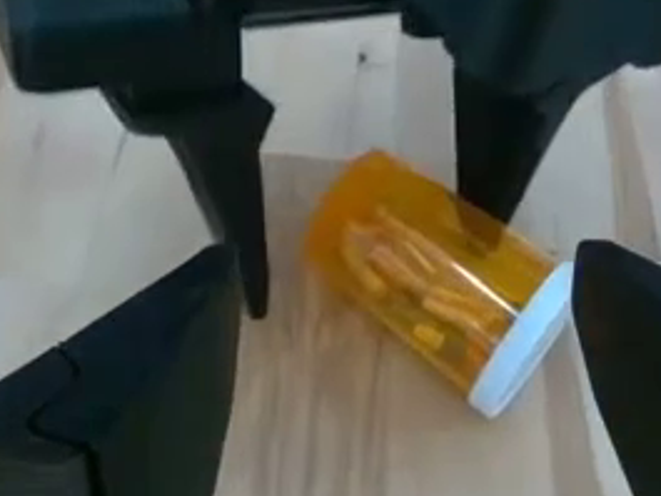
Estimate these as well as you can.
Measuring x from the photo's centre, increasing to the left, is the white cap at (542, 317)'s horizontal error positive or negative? Negative.
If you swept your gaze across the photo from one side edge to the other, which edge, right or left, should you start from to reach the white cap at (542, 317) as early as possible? Right.
